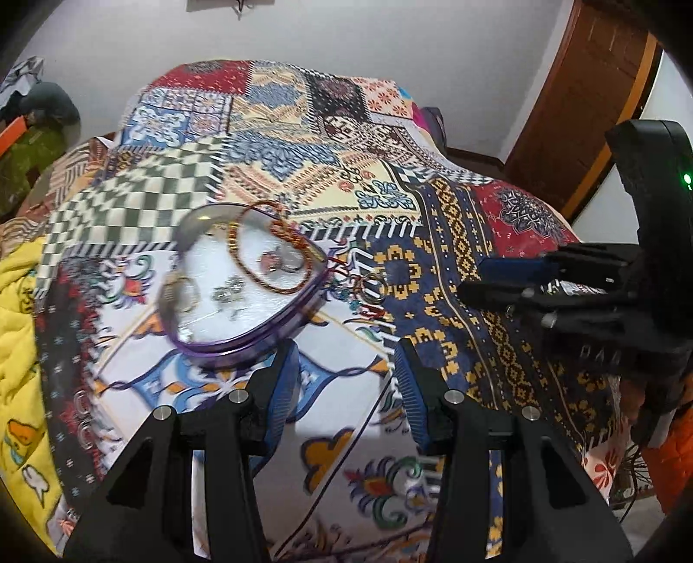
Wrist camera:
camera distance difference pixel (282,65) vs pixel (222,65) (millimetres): 72
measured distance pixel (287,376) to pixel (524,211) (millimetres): 311
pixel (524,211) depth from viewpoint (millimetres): 262
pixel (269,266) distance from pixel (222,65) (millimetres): 652
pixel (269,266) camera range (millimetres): 152
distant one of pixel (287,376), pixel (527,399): pixel (527,399)
